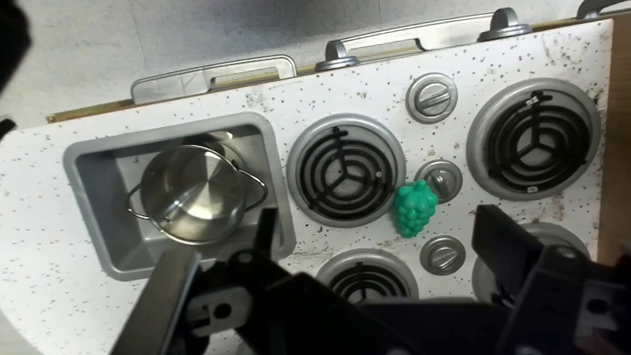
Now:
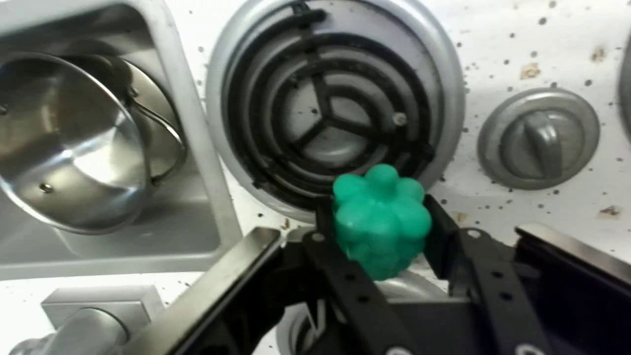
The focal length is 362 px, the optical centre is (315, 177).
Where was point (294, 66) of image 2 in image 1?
[331, 152]
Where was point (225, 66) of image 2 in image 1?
[299, 152]
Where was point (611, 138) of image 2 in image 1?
[467, 179]
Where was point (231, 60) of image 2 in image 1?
[301, 149]
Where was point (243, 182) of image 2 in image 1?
[302, 207]
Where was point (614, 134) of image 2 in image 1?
[468, 178]
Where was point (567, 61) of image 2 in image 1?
[445, 149]
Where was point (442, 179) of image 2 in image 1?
hidden
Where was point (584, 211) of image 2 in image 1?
[462, 212]
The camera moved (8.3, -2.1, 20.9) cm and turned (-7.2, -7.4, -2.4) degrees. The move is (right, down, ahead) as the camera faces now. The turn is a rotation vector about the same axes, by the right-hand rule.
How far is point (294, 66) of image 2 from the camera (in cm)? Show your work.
Same point in image 1: (331, 152)
Lens distortion: small
Corrected for the turn = (331, 152) rotated by (7.2, 7.4, 2.4) degrees = (381, 107)
Shift in x = 381 − 294 = 87 px
Pixels from centre = 381 − 315 = 66 px
Depth = (focal length × move right − pixels from centre × move ahead) ÷ shift = (362 × 8.3 − 66 × 20.9) ÷ 87 = (3004.6 − 1379.4) ÷ 87 = 1625.2 ÷ 87 = 18.7 cm
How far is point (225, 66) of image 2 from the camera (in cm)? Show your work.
Same point in image 1: (299, 152)
Lens distortion: small
Corrected for the turn = (299, 152) rotated by (7.2, 7.4, 2.4) degrees = (348, 106)
Shift in x = 348 − 225 = 123 px
Pixels from centre = 348 − 315 = 33 px
Depth = (focal length × move right − pixels from centre × move ahead) ÷ shift = (362 × 8.3 − 33 × 20.9) ÷ 123 = (3004.6 − 689.7) ÷ 123 = 2314.9 ÷ 123 = 18.8 cm
